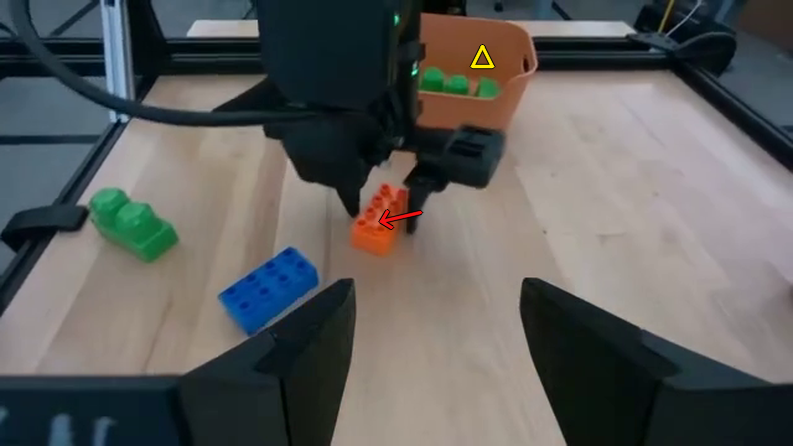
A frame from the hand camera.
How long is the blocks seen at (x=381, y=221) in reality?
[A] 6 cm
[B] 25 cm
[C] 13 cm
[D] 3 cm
A
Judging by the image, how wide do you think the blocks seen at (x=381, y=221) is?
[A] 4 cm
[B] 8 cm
A
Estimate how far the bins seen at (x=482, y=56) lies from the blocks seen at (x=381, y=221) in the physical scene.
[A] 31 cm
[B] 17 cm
A
